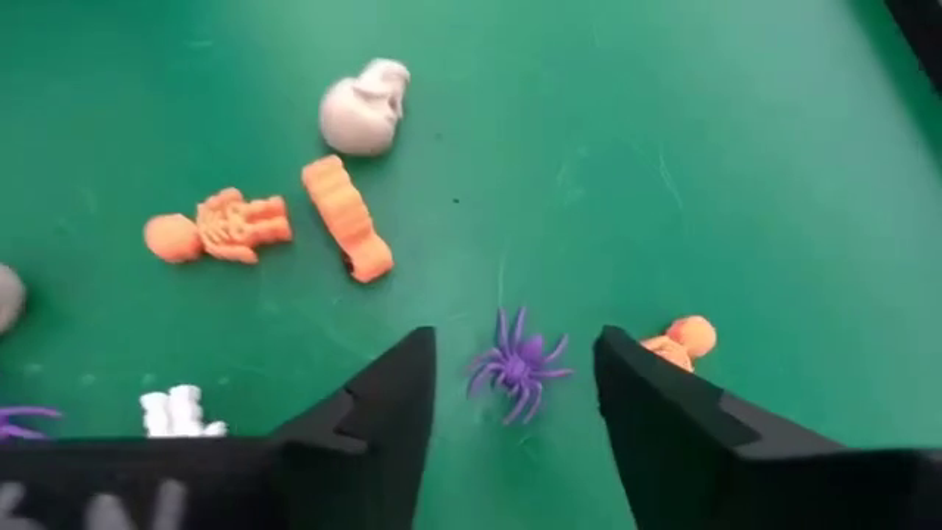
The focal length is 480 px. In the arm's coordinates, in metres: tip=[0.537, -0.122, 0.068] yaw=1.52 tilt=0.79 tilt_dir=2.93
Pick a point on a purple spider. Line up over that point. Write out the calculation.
Purple spider: at (515, 361)
Spot straight below the gripper: (493, 376)
Offset right in the image: about 0.007 m
Offset up in the image: about 0.004 m
Image right, in the arm's axes = (cos(yaw), sin(yaw)) = (cos(1.52), sin(1.52)) = (0.051, 0.999)
Image up, in the arm's axes = (-sin(yaw), cos(yaw)) = (-0.999, 0.051)
Move = offset right * image right + offset up * image up = 0.007 * (0.051, 0.999) + 0.004 * (-0.999, 0.051) = (-0.004, 0.007) m
New position = tip + move = (0.537, -0.122) + (-0.004, 0.007) = (0.533, -0.115) m
Distance to move = sqrt((-0.004)^2 + 0.007^2) = 0.008 m
Lined up to begin with (within 0.02 m)? 0.008 < 0.02, so yes
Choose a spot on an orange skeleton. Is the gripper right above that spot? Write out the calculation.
Orange skeleton: at (221, 228)
Spot straight below the gripper: (493, 376)
Offset right in the image: about -0.079 m
Offset up in the image: about 0.035 m
Image right, in the arm's axes = (cos(yaw), sin(yaw)) = (cos(1.52), sin(1.52)) = (0.051, 0.999)
Image up, in the arm's axes = (-sin(yaw), cos(yaw)) = (-0.999, 0.051)
Move = offset right * image right + offset up * image up = -0.079 * (0.051, 0.999) + 0.035 * (-0.999, 0.051) = (-0.039, -0.077) m
New position = tip + move = (0.537, -0.122) + (-0.039, -0.077) = (0.498, -0.199) m
Distance to move = sqrt((-0.039)^2 + (-0.077)^2) = 0.086 m
Lined up (within 0.02 m)? 0.086 >= 0.02, so no
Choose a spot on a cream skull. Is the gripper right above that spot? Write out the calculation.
Cream skull: at (362, 112)
Spot straight below the gripper: (493, 376)
Offset right in the image: about -0.044 m
Offset up in the image: about 0.070 m
Image right, in the arm's axes = (cos(yaw), sin(yaw)) = (cos(1.52), sin(1.52)) = (0.051, 0.999)
Image up, in the arm's axes = (-sin(yaw), cos(yaw)) = (-0.999, 0.051)
Move = offset right * image right + offset up * image up = -0.044 * (0.051, 0.999) + 0.070 * (-0.999, 0.051) = (-0.072, -0.040) m
New position = tip + move = (0.537, -0.122) + (-0.072, -0.040) = (0.465, -0.162) m
Distance to move = sqrt((-0.072)^2 + (-0.040)^2) = 0.082 m
Lined up (within 0.02 m)? 0.082 >= 0.02, so no
